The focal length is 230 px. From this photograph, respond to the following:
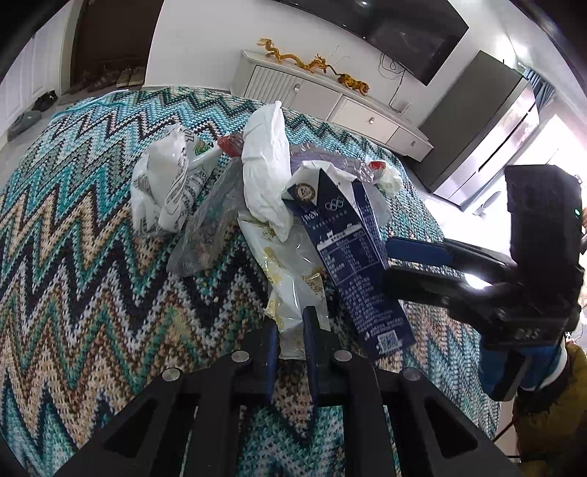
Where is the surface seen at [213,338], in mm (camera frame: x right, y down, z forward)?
(-41, 44, 110)

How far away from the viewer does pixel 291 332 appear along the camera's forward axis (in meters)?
0.114

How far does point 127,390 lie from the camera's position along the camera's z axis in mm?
74

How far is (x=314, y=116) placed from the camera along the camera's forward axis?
4.070 feet

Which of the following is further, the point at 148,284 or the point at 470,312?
the point at 148,284

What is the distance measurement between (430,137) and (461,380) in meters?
2.332

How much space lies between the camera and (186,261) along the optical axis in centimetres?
12.0

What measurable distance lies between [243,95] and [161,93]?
103.1cm

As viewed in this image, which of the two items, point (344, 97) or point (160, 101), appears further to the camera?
point (344, 97)

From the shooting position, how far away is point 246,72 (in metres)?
0.882

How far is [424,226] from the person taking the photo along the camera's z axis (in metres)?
0.283

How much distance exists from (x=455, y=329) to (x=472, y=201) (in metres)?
2.890

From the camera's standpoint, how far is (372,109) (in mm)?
1250

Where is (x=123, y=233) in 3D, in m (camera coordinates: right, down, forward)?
(-0.106, -0.014, 0.114)

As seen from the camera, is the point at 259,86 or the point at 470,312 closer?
the point at 470,312

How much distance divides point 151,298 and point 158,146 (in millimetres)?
79

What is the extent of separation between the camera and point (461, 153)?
143.2cm
